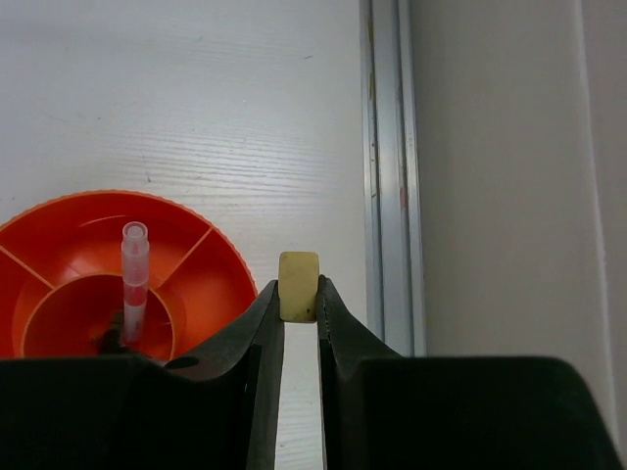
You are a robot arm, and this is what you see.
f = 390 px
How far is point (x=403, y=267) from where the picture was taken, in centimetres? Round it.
37 cm

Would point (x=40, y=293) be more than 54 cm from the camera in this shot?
no

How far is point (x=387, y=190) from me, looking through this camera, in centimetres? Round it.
37 cm

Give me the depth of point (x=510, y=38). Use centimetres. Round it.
28 cm

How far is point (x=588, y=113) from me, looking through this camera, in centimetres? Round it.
23 cm

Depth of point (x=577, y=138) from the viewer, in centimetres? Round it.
23 cm

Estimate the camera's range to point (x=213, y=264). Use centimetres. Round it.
25 cm

